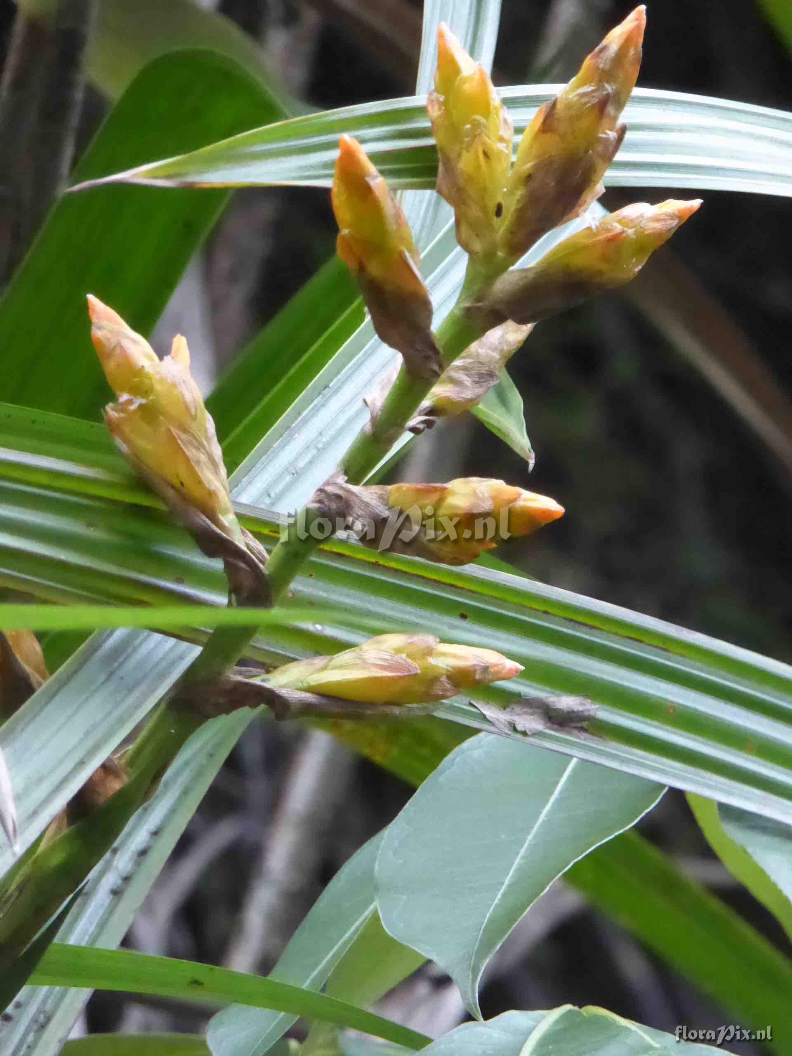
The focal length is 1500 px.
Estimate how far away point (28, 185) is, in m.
0.633
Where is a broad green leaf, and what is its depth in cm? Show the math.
Pixel: (206, 987)
Edge pixels: (41, 959), (428, 1038)
Apparent size = √((428 - 41)² + (1038 - 959)²) = 395 px
Actual size ≈ 11.4 cm
Depth = focal length × actual size / apparent size = 1500 × 11.4 / 395 = 43.3 cm
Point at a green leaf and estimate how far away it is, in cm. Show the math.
Pixel: (492, 846)
Edge pixels: (391, 932), (600, 768)
Apparent size = √((600 - 391)² + (932 - 768)²) = 266 px
Actual size ≈ 8.5 cm
Depth = focal length × actual size / apparent size = 1500 × 8.5 / 266 = 47.9 cm
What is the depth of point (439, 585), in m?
0.415
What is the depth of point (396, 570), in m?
0.412
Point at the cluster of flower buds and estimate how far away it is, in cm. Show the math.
Pixel: (500, 212)
Edge pixels: (371, 409), (643, 10)
Apparent size = √((643 - 371)² + (409 - 10)²) = 483 px
Actual size ≈ 11.1 cm
Depth = focal length × actual size / apparent size = 1500 × 11.1 / 483 = 34.5 cm
